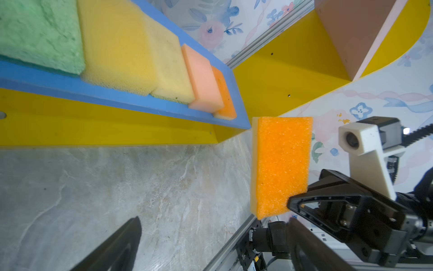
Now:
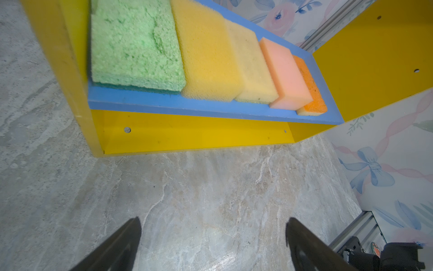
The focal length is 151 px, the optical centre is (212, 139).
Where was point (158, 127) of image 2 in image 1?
[57, 116]
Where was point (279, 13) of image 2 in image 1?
[211, 28]
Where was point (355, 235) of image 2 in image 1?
[259, 216]
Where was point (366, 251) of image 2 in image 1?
[264, 227]
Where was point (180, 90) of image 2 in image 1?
[79, 73]
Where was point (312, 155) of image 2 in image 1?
[231, 155]
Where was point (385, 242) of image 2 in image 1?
[278, 219]
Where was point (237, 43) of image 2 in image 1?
[157, 42]
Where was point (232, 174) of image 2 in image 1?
[155, 172]
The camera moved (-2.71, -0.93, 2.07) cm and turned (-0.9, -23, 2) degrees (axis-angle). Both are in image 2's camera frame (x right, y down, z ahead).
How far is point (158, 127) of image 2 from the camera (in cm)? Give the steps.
Match in image 1: (57, 116)
Lens distortion: small
Without the rotation = (57, 116) rotated by (0.9, 23, -2) degrees = (148, 123)
Shift in x = 148 - 158 = -10 px
Pixels from centre = 148 - 212 = -64 px
Depth = (focal length * move right - pixels from centre * move ahead) / shift = (151 * (-2.71) - (-64) * 2.07) / (-10) = (-409.21 - (-132.48)) / (-10) = -276.73 / (-10) = 27.7 cm
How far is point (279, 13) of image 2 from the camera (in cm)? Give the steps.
Match in image 1: (211, 28)
Lens distortion: small, but non-square pixels can throw off triangulation
Depth: about 58.6 cm
